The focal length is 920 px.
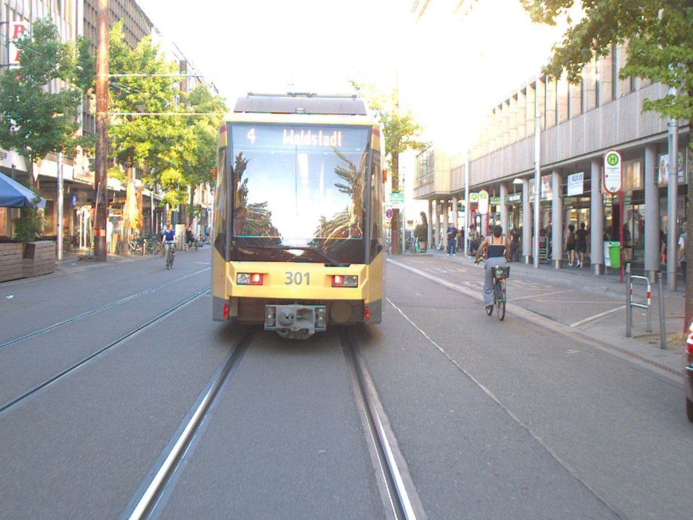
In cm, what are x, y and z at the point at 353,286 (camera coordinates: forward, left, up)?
(1145, -8, -31)

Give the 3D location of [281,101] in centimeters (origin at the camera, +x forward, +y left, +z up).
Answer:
(1241, 88, 206)

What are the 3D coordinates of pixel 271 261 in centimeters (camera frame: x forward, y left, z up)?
(1147, 93, -2)

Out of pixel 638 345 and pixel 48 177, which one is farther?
pixel 48 177

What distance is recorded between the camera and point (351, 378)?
9463 mm

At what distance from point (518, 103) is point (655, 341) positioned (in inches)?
1128

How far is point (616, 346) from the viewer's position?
44.0 ft

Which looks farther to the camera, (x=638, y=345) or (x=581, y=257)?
(x=581, y=257)

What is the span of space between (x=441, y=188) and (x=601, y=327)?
46939 millimetres

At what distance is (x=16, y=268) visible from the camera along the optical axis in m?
25.4

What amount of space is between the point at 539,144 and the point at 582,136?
193 inches

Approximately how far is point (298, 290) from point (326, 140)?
2037 millimetres

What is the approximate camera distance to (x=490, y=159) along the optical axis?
48518 millimetres

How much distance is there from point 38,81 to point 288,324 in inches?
899

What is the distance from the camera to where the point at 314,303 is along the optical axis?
1200 cm

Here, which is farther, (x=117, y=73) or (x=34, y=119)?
(x=117, y=73)

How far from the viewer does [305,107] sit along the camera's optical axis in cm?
1232

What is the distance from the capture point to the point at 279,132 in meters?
11.9

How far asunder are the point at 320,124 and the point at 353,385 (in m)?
4.02

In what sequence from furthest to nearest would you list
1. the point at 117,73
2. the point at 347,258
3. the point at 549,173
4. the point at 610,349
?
the point at 117,73 → the point at 549,173 → the point at 610,349 → the point at 347,258

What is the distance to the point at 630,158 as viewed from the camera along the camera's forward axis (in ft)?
106

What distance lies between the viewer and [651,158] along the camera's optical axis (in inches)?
1032

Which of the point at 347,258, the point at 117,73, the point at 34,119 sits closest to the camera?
the point at 347,258
